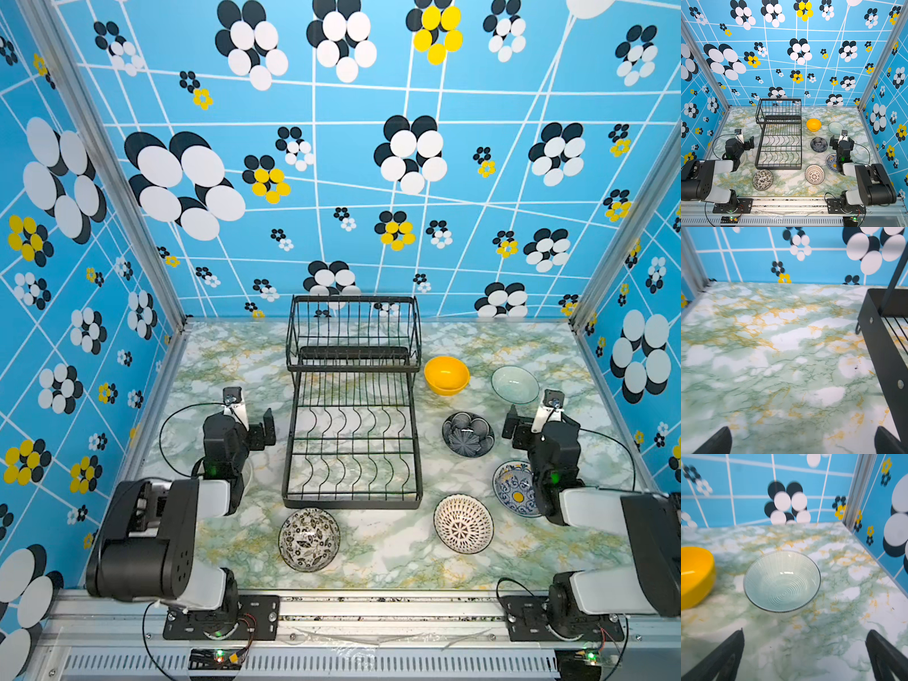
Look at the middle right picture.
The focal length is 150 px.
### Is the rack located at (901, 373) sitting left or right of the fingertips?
Right.

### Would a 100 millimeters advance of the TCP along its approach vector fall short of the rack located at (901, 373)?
No.

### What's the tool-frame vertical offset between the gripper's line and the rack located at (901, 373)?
2 millimeters up.

